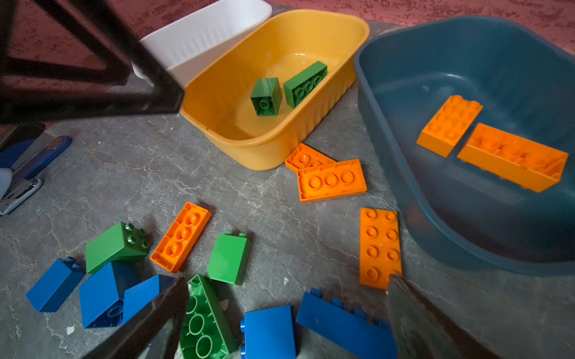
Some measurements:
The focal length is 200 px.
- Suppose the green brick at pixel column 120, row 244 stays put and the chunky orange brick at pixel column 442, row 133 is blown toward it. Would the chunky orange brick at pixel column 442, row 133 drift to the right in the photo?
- no
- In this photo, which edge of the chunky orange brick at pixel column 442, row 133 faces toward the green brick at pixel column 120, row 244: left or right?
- left
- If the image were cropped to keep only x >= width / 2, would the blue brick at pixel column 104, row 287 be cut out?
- yes
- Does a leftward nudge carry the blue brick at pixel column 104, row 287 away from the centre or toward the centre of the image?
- away from the centre
